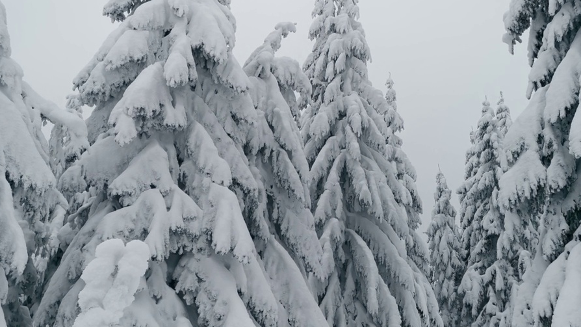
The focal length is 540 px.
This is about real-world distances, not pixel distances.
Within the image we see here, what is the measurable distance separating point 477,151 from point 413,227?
944cm

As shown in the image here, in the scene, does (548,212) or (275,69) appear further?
(275,69)

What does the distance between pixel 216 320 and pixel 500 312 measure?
21917 mm

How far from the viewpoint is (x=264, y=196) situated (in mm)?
10195

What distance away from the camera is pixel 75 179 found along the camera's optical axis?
8465 mm

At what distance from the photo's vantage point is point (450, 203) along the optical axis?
32.0m

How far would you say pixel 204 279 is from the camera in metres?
7.94

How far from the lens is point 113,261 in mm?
3011

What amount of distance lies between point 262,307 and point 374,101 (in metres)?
8.78

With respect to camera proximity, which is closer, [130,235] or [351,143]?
[130,235]

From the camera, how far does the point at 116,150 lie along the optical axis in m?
8.66

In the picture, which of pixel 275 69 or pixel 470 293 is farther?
pixel 470 293

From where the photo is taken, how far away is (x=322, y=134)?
14782mm

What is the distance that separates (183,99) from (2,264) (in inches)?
141

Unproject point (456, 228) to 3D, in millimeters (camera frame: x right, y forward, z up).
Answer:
(10428, 33810, -4087)

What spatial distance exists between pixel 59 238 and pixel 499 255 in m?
21.6

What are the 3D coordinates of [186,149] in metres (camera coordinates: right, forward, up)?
(-1.70, 8.83, 0.23)

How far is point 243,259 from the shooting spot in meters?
7.87

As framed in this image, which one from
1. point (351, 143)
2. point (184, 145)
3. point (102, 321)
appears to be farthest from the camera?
point (351, 143)

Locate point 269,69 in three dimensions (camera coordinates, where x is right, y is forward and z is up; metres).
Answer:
(-0.44, 11.44, 1.96)

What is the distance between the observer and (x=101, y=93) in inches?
345

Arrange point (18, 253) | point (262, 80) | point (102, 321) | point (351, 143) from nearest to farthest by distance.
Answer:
point (102, 321) → point (18, 253) → point (262, 80) → point (351, 143)

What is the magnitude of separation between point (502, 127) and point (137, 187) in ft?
77.0
